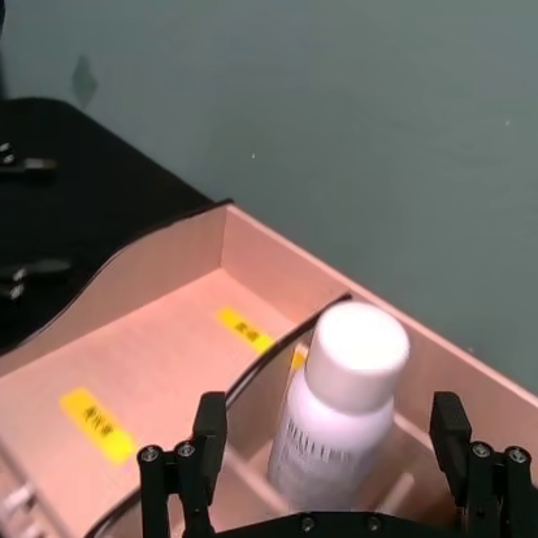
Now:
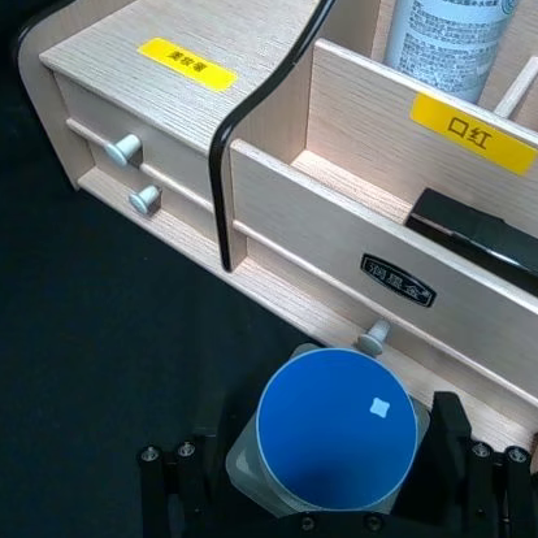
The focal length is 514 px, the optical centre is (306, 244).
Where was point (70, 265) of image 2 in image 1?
out of view
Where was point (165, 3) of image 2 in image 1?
[103, 345]
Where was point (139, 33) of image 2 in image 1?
[67, 379]
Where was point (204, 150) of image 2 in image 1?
out of view
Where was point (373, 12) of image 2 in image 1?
[277, 394]
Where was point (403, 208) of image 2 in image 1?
out of view
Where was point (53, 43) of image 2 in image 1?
out of view
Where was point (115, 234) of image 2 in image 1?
out of view
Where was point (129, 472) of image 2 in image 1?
out of view
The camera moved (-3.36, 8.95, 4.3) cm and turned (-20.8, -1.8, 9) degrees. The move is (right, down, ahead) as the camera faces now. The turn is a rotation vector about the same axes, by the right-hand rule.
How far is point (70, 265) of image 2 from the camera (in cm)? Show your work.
Same point in image 1: out of view, so can't triangulate
Depth by eye ~ 26.0 cm
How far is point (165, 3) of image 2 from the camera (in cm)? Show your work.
Same point in image 1: (103, 345)
Lens distortion: small
Without the rotation = (103, 345) rotated by (20.8, 1.8, -9) degrees = (128, 186)
Parallax in y = 186 - 3 = 183 px
Pixels from centre = 186 - 244 = -58 px
Depth = (focal length * move down - pixels from centre * move ahead) / parallax = (514 * 8.95 - (-58) * 4.3) / 183 = (4600.3 - (-249.4)) / 183 = 4849.7 / 183 = 26.5 cm
